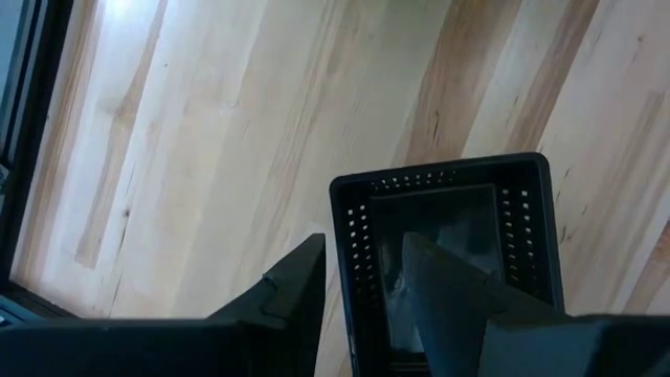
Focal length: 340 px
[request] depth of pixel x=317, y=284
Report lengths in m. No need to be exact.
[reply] About 0.08 m
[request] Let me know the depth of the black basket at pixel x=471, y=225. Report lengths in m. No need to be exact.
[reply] About 0.23 m
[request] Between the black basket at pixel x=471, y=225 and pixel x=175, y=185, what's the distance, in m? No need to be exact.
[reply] About 0.24 m
